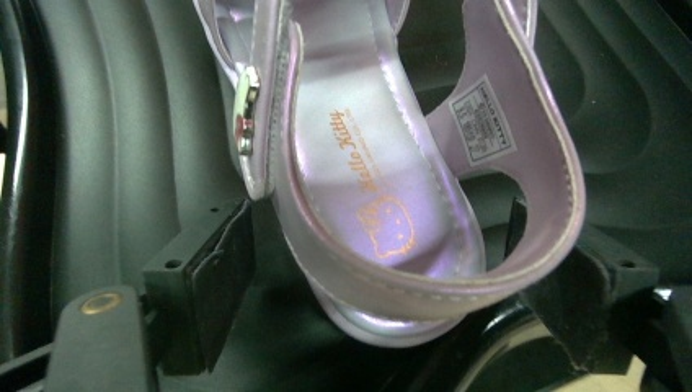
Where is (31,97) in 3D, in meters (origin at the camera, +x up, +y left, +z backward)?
(0.033, 0.104, -0.116)

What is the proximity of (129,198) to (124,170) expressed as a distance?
1.0 cm

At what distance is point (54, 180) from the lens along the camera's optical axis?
11.2cm

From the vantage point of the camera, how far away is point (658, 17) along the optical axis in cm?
16.3

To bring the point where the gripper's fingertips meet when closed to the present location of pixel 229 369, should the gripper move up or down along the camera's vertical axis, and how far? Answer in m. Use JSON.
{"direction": "down", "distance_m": 0.043}

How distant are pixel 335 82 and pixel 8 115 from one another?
4.12 inches

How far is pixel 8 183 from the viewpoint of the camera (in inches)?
4.13

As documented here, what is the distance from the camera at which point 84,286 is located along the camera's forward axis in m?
0.104

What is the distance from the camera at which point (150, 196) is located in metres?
0.113

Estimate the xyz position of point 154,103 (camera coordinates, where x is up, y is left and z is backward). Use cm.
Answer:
(3.3, 6.8, -12.4)

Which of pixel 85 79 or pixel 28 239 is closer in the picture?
pixel 28 239

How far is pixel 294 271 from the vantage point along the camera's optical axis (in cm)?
10.7

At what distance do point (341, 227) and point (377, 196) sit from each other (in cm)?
1.5

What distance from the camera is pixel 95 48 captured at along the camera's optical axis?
0.129 m

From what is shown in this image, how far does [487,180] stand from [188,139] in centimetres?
10.2

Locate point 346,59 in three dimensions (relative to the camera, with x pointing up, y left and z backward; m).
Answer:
(0.047, 0.000, -0.122)

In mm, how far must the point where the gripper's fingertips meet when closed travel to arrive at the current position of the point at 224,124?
62

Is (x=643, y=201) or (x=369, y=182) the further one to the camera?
(x=643, y=201)

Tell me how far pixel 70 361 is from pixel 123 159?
84 millimetres

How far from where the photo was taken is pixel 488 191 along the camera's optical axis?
0.121 m

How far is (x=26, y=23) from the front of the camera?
0.408 ft

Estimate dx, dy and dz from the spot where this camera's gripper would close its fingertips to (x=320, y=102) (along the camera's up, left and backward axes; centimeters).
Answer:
(3.8, 1.8, -0.1)

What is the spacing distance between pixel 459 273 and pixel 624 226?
0.072 m

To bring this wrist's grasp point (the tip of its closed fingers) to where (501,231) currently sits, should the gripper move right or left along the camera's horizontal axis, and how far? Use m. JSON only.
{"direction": "right", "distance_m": 0.042}
